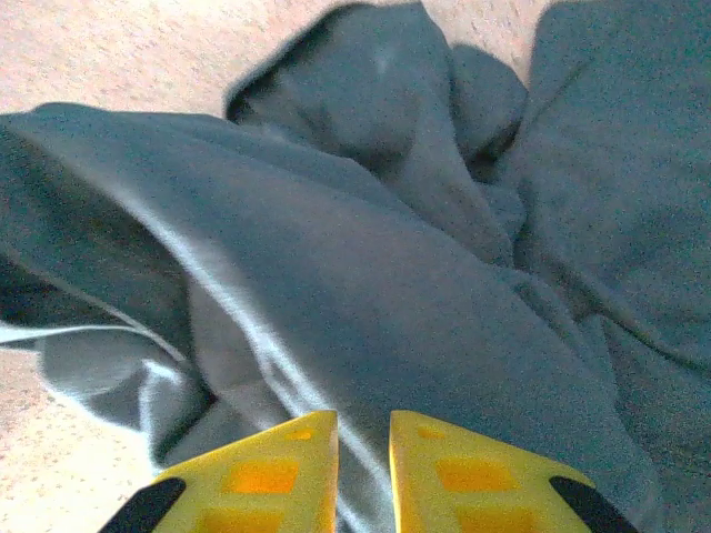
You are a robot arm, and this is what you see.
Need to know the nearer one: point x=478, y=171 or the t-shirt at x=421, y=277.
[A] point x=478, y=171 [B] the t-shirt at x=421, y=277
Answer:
B
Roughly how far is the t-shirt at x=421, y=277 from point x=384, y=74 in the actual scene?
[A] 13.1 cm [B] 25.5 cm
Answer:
A
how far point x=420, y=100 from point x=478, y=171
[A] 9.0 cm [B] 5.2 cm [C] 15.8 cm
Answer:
B
